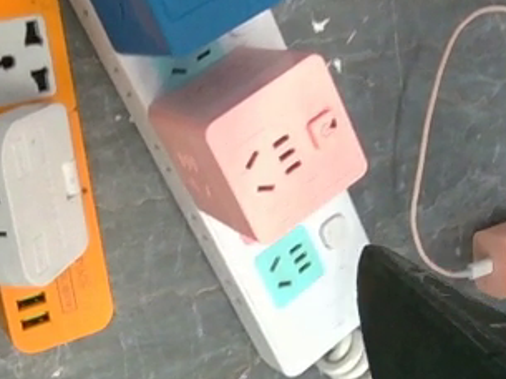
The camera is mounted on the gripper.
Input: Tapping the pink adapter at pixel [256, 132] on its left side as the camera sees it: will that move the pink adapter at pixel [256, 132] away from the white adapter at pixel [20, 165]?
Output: Yes.
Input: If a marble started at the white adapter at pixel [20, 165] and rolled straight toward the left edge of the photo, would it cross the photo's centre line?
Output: No.
